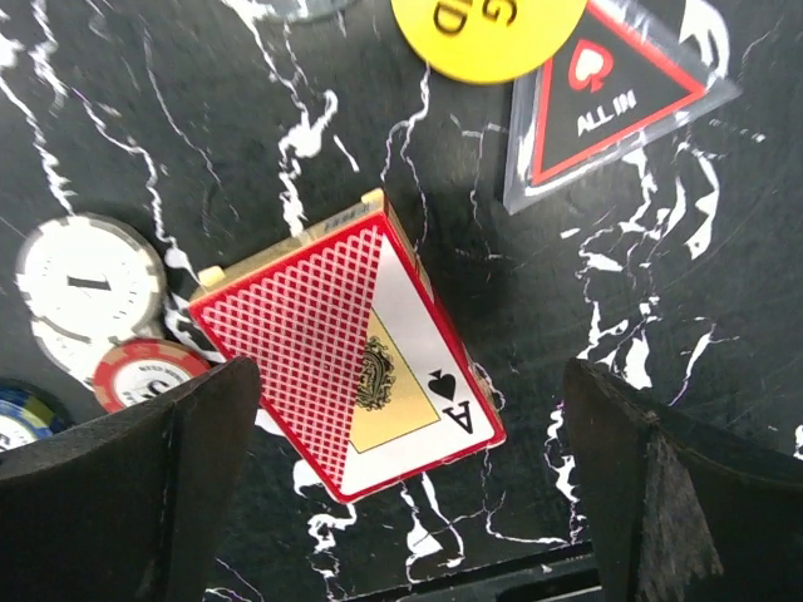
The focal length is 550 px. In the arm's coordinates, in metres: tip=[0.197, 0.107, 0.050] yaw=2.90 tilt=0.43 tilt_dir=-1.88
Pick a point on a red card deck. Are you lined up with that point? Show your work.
Red card deck: at (344, 364)
Spot straight below the gripper: (407, 338)
Gap right in the image ≈ -0.020 m
Gap up in the image ≈ -0.009 m
Image right, in the arm's axes = (cos(yaw), sin(yaw)) = (cos(2.90), sin(2.90)) = (-0.971, 0.239)
Image up, in the arm's axes = (-sin(yaw), cos(yaw)) = (-0.239, -0.971)
Move = gap right × image right + gap up × image up = -0.020 × (-0.971, 0.239) + (-0.009) × (-0.239, -0.971) = (0.022, 0.004) m
Goal = tip + move = (0.197, 0.107) + (0.022, 0.004) = (0.219, 0.111) m
Length of the move = √(0.022² + 0.004²) = 0.022 m
Lined up (within 0.02 m)? 0.022 ≥ 0.02, so no
